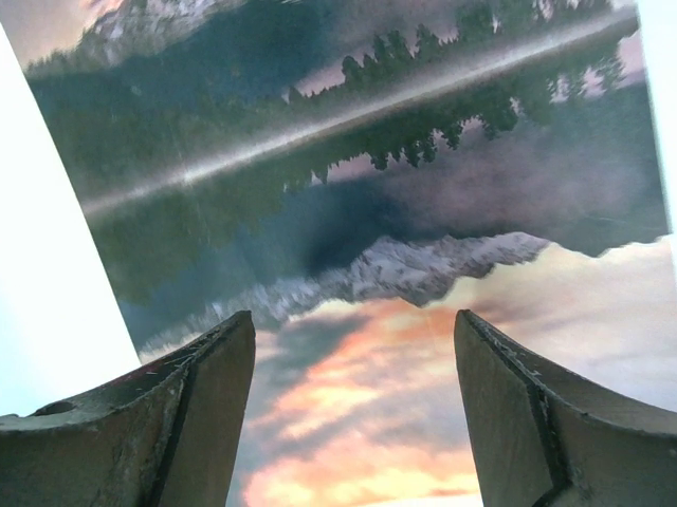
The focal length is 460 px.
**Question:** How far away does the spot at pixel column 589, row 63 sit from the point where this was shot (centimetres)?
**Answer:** Approx. 12.5 centimetres

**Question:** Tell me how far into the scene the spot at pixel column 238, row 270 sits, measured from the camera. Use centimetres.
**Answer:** Approx. 18.6 centimetres

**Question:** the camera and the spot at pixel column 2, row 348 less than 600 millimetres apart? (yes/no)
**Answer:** Yes

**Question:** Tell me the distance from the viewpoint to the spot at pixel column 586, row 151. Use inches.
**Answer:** Approx. 5.2 inches

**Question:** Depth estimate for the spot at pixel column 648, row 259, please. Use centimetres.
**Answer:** Approx. 13.6 centimetres

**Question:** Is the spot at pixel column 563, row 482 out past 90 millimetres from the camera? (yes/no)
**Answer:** No

